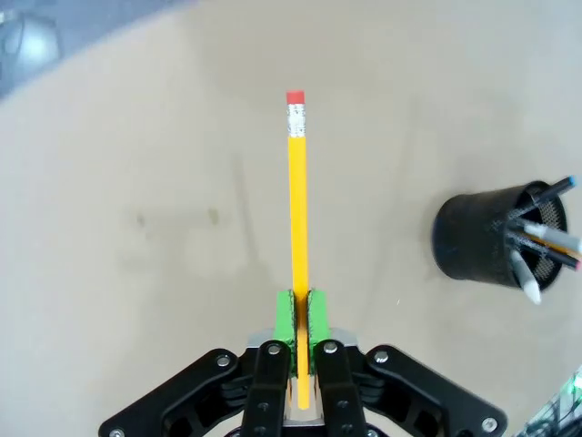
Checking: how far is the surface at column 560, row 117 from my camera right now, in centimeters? Around 30.4cm.
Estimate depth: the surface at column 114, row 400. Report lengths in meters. Around 0.233m.
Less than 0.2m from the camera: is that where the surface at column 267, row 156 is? no
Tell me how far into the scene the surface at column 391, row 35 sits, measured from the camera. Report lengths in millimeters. Roughly 268mm from the viewpoint.
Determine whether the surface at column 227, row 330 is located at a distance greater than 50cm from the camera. no
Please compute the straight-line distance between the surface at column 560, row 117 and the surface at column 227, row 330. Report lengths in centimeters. 45.8cm
